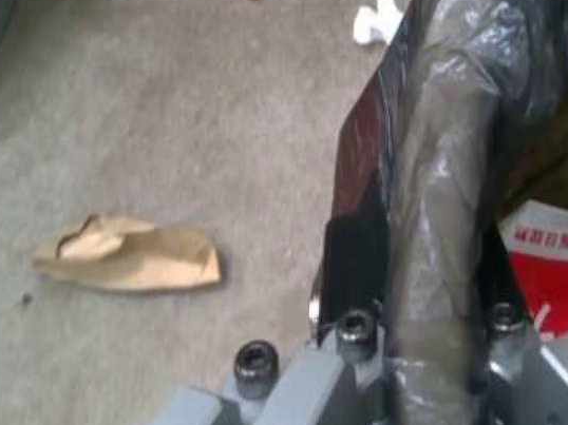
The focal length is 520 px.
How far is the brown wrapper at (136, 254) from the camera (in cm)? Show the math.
Physical span: about 22.2 cm
Opposite edges: (36, 248), (221, 260)
Span in pixels = sqrt((221 - 36)^2 + (260 - 248)^2) = 185 px
Distance from the camera = focal length * physical span / span in pixels = 520 * 22.2 / 185 = 62.4 cm
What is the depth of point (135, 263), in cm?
60.6
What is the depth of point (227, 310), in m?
0.605
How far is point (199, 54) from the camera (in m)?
0.835
